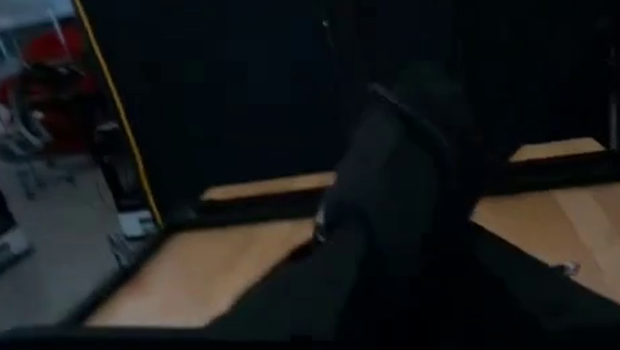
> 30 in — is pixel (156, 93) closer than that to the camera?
No.
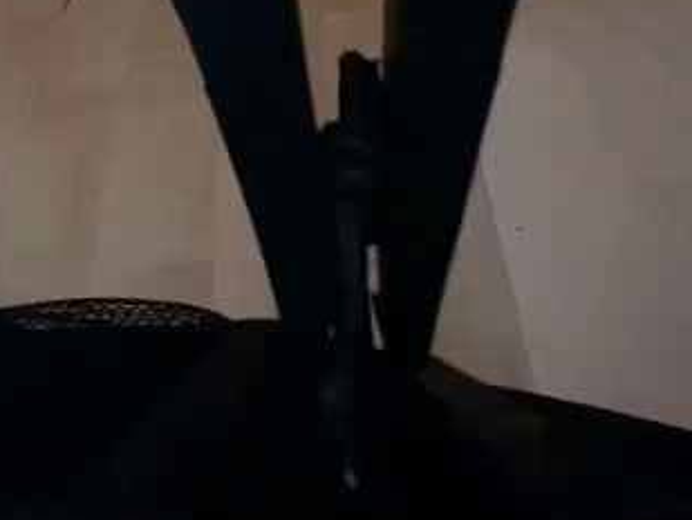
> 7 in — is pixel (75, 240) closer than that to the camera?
No.
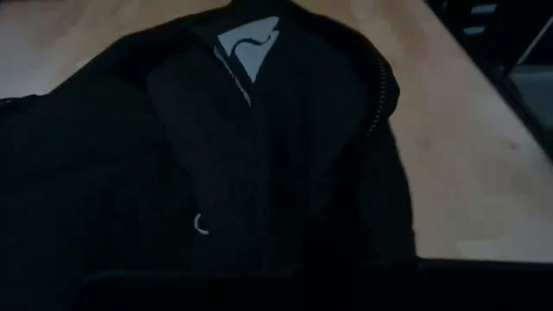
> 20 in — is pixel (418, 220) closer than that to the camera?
Yes.
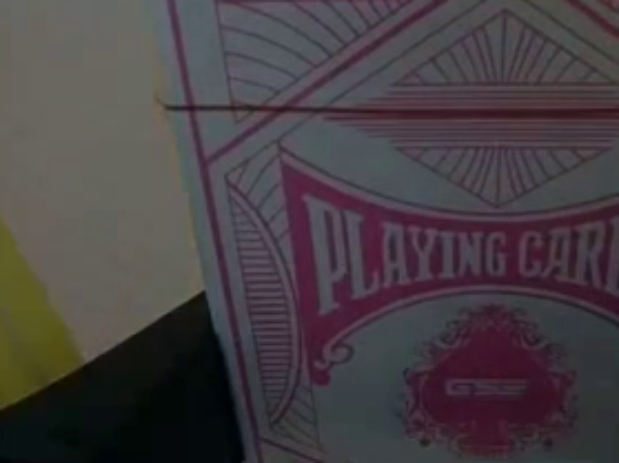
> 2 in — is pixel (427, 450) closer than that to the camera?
No.
